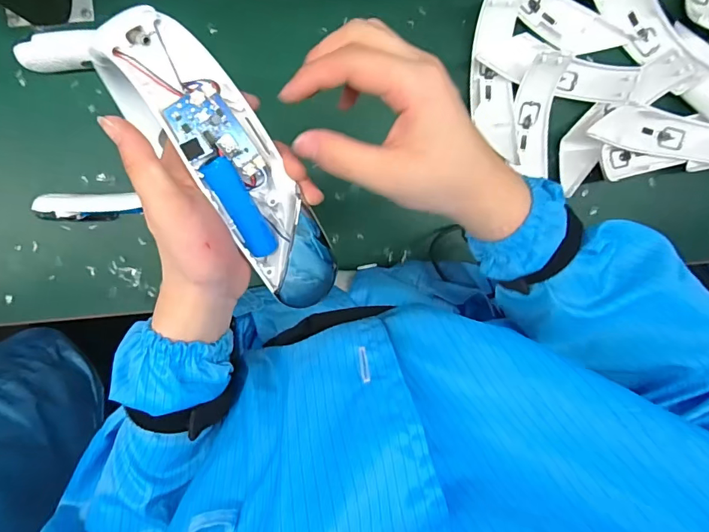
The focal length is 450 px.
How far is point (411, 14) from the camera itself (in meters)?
0.533

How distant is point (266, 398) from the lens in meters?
0.275

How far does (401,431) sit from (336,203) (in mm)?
366

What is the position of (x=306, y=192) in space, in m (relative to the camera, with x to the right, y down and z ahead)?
(-0.030, -0.045, 0.274)

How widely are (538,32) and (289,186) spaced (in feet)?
1.385

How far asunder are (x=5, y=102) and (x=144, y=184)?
1.472 ft

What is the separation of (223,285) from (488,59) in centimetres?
44.2

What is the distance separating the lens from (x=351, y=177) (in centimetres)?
24.1

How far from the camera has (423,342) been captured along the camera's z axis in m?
0.278

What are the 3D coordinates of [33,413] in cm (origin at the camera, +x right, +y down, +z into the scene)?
(-42.0, 19.2, 55.8)

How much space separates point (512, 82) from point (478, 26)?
0.076 meters

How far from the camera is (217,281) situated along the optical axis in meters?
0.244

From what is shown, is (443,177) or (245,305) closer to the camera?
(443,177)

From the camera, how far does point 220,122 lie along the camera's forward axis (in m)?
0.246

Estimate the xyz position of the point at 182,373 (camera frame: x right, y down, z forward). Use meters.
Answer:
(-0.100, 0.062, 0.255)

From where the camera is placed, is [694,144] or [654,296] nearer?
[654,296]

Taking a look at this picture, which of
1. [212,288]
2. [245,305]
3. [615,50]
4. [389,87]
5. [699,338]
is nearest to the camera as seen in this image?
[389,87]

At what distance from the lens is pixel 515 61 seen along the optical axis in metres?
0.529

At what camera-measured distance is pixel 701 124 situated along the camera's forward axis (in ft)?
1.814

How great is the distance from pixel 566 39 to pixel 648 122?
138 mm

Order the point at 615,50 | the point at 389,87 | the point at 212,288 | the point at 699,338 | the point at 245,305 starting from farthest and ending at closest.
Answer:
the point at 615,50 → the point at 245,305 → the point at 699,338 → the point at 212,288 → the point at 389,87

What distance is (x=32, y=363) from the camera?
62.3 cm
